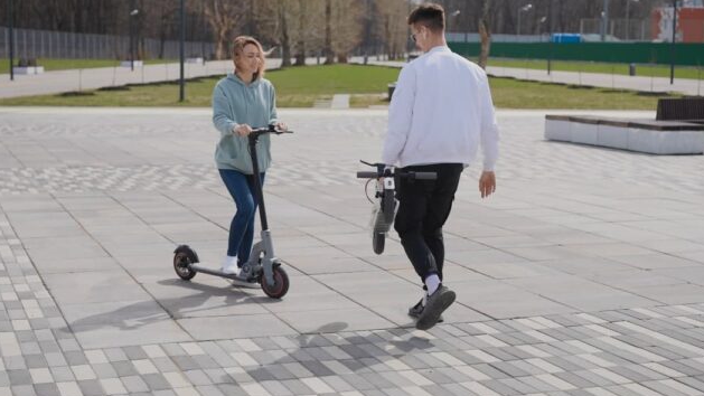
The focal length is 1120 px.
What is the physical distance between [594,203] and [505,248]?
10.7 ft

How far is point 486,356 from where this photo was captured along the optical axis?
5839 millimetres

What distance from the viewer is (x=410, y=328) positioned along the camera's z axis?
21.1 ft

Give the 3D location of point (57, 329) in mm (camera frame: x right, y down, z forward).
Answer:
(-1649, 737, 6271)

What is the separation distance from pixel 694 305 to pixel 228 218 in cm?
483

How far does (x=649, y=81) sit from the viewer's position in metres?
58.4

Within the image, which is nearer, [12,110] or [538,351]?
[538,351]

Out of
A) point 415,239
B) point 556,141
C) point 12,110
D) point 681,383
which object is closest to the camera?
point 681,383

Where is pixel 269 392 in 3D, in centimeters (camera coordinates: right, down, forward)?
(-38, 90, 516)

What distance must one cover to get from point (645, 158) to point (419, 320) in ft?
39.8

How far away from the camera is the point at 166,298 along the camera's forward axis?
7.15 metres

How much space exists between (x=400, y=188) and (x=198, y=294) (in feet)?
5.75

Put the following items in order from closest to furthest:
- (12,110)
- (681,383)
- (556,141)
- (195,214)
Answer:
(681,383) → (195,214) → (556,141) → (12,110)

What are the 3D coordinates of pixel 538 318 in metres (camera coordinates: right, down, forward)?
(1.12, 0.72, 6.71)

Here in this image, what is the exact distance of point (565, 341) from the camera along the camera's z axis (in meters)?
6.16

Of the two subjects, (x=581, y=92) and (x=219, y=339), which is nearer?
(x=219, y=339)

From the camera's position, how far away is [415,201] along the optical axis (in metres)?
6.31

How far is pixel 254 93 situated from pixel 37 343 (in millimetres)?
2212

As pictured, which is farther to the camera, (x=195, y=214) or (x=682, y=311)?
(x=195, y=214)

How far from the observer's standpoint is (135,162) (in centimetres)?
1597

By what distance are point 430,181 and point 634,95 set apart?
38.0 meters

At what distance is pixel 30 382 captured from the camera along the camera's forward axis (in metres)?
5.23

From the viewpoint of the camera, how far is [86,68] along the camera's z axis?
78.4m
